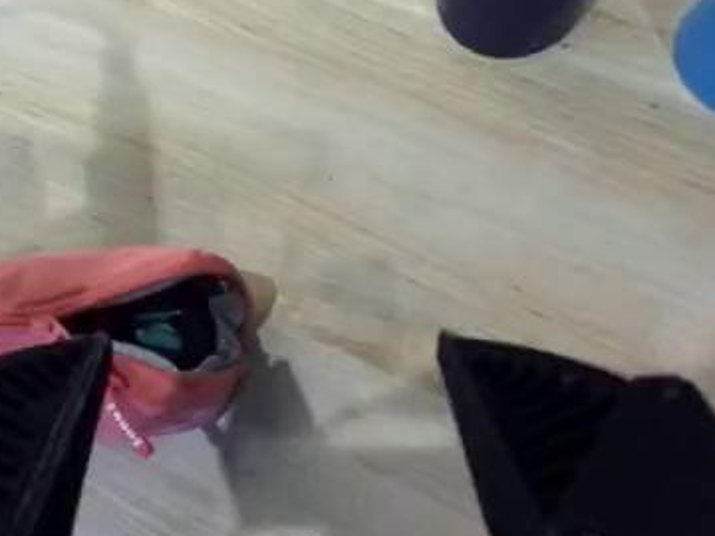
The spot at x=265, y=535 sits 13.9 inches from the camera.
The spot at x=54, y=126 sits 15.8 inches from the camera.
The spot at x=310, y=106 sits 15.6 inches from the camera.
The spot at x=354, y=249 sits 14.9 inches from the camera.
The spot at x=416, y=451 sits 14.1 inches from the camera.
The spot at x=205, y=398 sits 12.4 inches from the camera.
